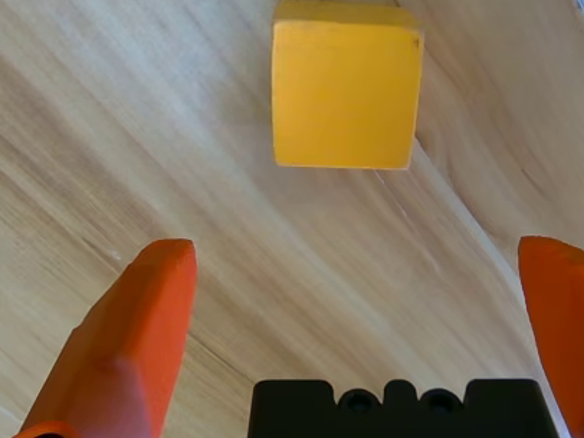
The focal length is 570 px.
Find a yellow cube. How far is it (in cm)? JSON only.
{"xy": [347, 84], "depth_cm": 14.5}
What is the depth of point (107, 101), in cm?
18.6
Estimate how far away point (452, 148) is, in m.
0.20
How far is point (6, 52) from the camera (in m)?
0.18
